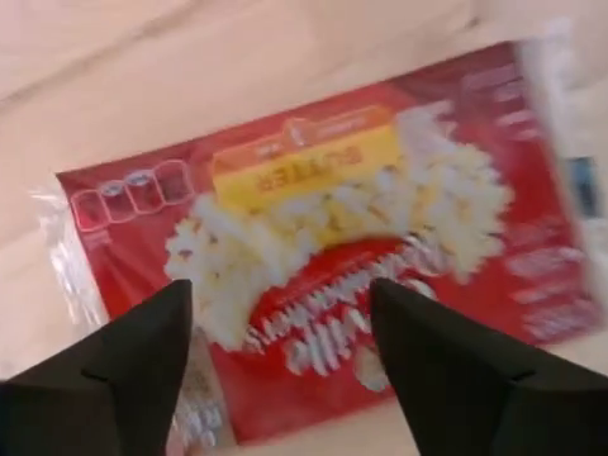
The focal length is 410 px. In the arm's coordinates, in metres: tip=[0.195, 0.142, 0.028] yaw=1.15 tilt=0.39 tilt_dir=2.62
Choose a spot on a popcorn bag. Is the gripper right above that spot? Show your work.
Popcorn bag: pixel (289, 203)
Spot straight below the gripper: (275, 294)
Offset right in the picture ≈ 0.005 m
Offset up in the picture ≈ 0.028 m
Picture right, in the arm's axes = (cos(yaw), sin(yaw)) = (cos(1.15), sin(1.15)) = (0.408, 0.913)
Picture up, in the arm's axes = (-sin(yaw), cos(yaw)) = (-0.913, 0.408)
Move = offset right * picture right + offset up * picture up = 0.005 * (0.408, 0.913) + 0.028 * (-0.913, 0.408) = (-0.024, 0.016) m
Target = tip + move = (0.195, 0.142) + (-0.024, 0.016) = (0.171, 0.158) m
Length of the move = sqrt((-0.024)^2 + 0.016^2) = 0.029 m
Lined up (within 0.02 m)? 0.029 >= 0.02, so no
